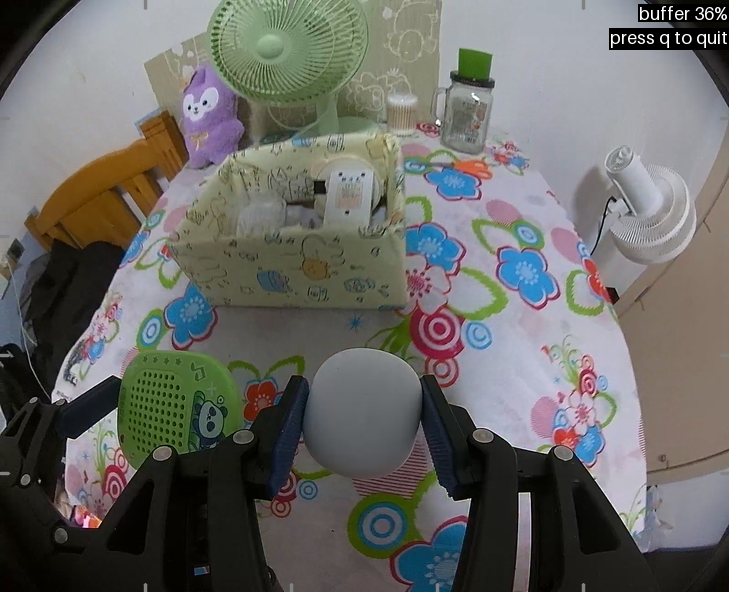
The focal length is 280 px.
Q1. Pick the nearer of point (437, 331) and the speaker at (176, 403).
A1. The speaker at (176, 403)

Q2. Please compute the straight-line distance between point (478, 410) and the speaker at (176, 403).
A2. 211 mm

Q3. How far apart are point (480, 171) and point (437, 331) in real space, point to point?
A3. 292 mm

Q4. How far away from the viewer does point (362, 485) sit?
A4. 182 mm

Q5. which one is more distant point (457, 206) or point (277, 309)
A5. Point (457, 206)

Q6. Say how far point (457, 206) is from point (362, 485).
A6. 324 mm

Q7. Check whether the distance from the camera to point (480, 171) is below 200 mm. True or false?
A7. False

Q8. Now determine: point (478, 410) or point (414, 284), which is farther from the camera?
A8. Point (414, 284)

